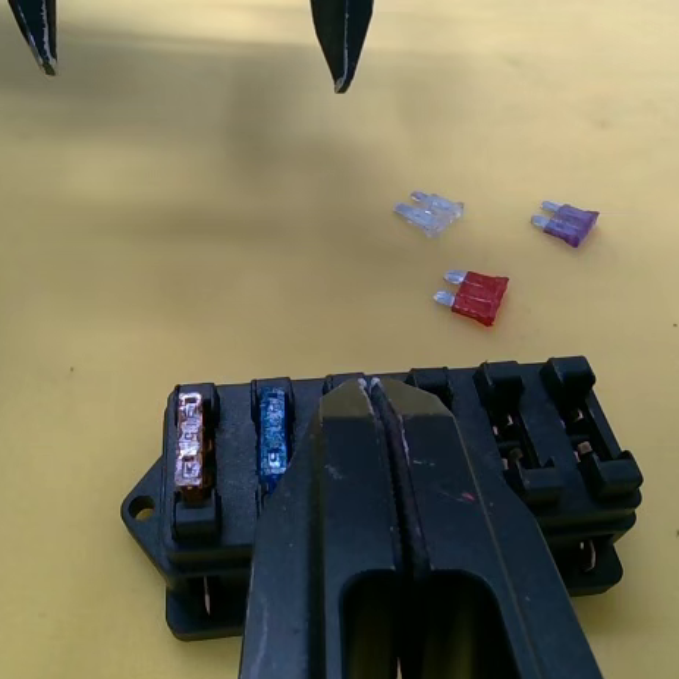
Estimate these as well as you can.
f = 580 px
Operator: What is the depth value of the pale grey fuse near 430,216? Roughly is fine.
Robot: About 18 centimeters.
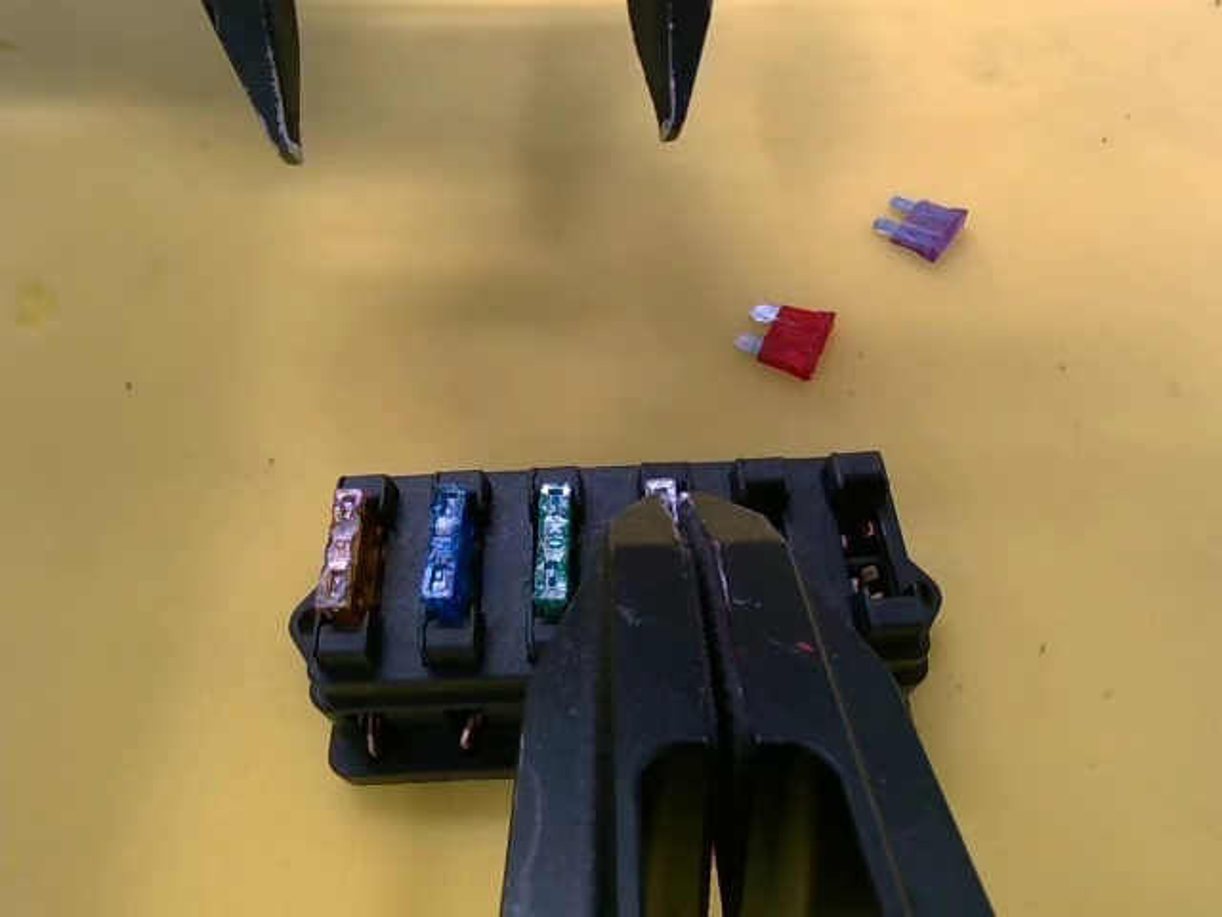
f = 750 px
Operator: What is the depth value of the red fuse near 791,341? Roughly is fine.
Robot: About 16 centimeters.
